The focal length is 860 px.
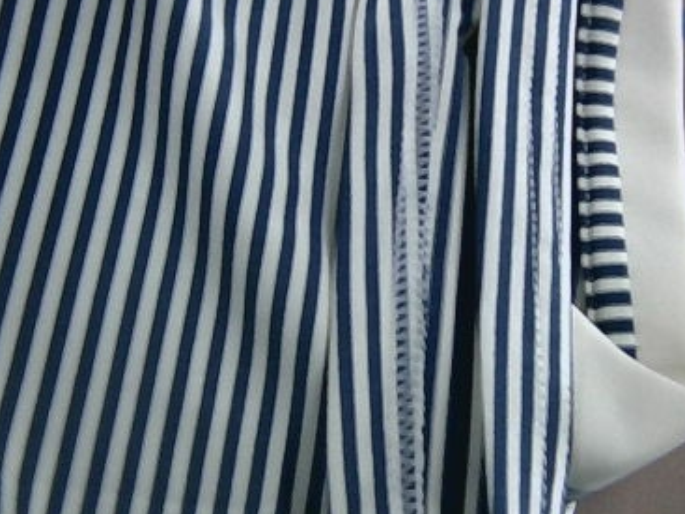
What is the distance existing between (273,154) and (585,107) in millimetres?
79

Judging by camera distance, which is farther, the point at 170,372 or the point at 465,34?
the point at 465,34

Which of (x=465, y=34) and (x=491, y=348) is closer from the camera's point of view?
(x=491, y=348)

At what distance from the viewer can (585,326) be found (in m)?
0.19

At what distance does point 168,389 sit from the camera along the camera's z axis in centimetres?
17.1

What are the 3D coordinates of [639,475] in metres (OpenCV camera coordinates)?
(0.070, 0.051, 0.201)

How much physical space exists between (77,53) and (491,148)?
91 mm

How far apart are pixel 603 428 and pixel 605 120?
0.07m

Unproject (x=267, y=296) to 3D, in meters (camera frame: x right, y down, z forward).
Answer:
(-0.015, 0.008, 0.176)

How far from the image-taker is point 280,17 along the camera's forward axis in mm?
195

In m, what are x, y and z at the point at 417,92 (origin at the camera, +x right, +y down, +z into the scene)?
(0.017, -0.037, 0.192)

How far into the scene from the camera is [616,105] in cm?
21.2

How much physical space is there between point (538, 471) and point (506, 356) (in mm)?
24

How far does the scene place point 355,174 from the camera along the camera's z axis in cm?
18.4

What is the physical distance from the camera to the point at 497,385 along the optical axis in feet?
0.58

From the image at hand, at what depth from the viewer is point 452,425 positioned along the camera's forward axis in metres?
0.18

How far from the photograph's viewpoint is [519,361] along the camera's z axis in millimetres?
178

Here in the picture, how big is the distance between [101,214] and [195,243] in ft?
0.06

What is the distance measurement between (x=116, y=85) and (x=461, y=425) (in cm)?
10.1

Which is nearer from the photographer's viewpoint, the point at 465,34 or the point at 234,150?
the point at 234,150

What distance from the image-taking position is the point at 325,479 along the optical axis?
172 millimetres
